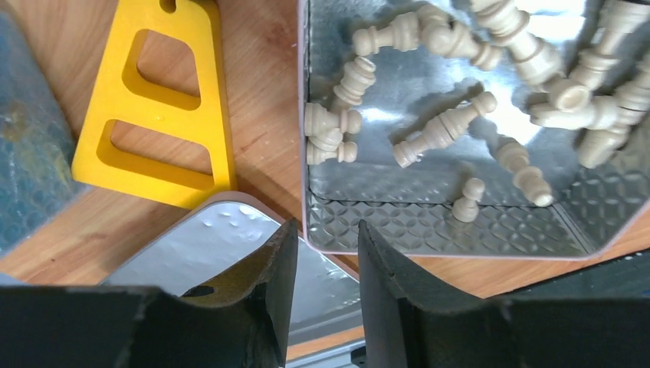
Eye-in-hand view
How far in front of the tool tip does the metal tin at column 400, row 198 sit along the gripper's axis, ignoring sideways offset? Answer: 4.8 centimeters.
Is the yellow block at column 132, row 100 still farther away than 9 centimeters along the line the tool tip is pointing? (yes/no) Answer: No.
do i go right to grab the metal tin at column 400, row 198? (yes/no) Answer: Yes.
